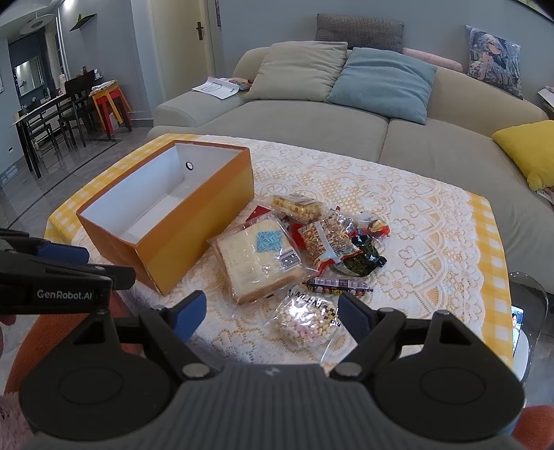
Prompt: What is the distance between the camera and the spot at (175, 88)? In inches, please. Reply in plain English.
Response: Roughly 94.3 inches from the viewpoint.

Prompt: Answer this for the image: the spot at (342, 231) closer to the camera than the spot at (62, 213)? Write 1 for yes and 0 for no.
Response: 1

Prompt: I want the one farther from the camera, the spot at (196, 49) or the spot at (198, 195). Reply in plain English.
Response: The spot at (196, 49) is further.

Prompt: Depth to the spot at (439, 137), please. In inches, please. Reply in plain English.
Response: The depth is 30.6 inches.

